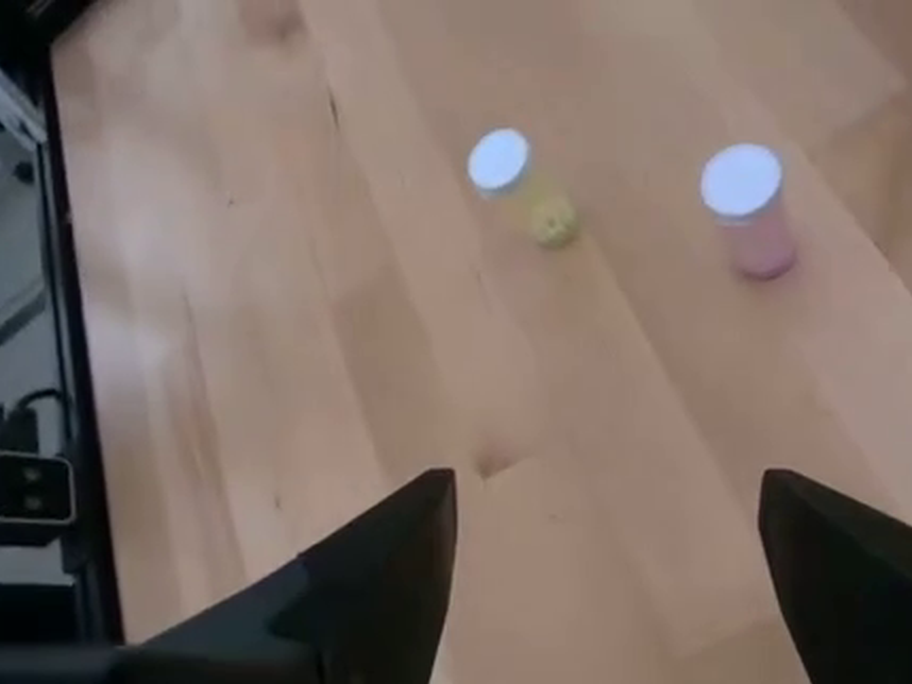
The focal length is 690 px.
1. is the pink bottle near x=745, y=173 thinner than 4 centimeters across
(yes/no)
Yes.
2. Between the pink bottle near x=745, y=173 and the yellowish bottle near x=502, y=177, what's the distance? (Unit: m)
0.092
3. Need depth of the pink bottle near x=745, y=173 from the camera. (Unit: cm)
22.7
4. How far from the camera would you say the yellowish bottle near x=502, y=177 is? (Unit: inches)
10.5
